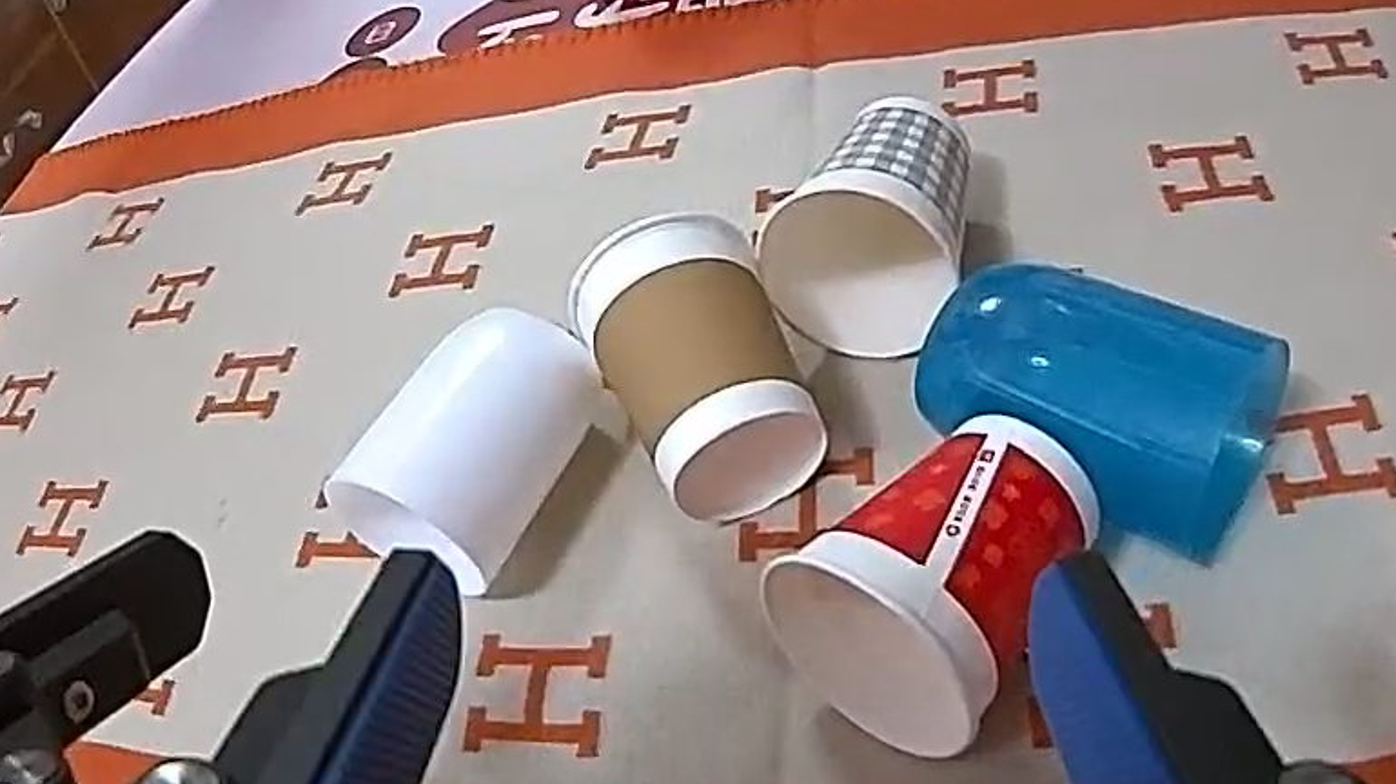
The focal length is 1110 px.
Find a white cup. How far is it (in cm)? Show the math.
Pixel: (469, 429)
Opposite edges: (398, 390), (548, 493)
Size in pixels = √((548 - 398)² + (493 - 390)²) = 182 px
Real size ≈ 6.3 cm
Depth = focal length · real size / size in pixels = 1110 · 6.3 / 182 = 38.4 cm
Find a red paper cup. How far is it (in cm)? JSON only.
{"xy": [933, 570], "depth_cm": 26.2}
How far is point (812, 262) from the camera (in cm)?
39.8
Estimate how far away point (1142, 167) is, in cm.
44.8
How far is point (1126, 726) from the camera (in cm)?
9.6
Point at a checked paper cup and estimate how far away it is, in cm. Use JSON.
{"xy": [879, 216], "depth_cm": 37.5}
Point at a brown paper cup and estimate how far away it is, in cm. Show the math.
Pixel: (694, 363)
Opposite edges: (633, 223), (756, 510)
Size in pixels = √((756 - 633)² + (510 - 223)²) = 312 px
Real size ≈ 10.3 cm
Depth = focal length · real size / size in pixels = 1110 · 10.3 / 312 = 36.6 cm
